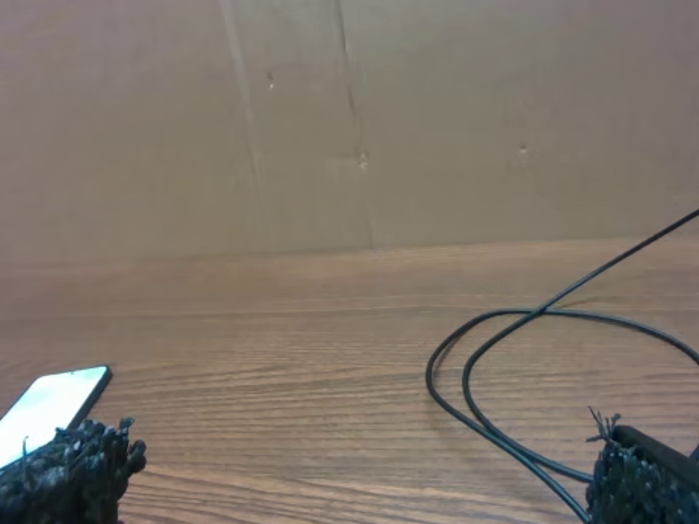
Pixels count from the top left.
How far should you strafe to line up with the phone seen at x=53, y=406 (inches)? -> Left by 10.7 in.
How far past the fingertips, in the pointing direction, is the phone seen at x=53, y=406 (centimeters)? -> 25.7 cm.
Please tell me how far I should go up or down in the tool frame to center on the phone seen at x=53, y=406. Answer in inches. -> Down by 8.2 in.
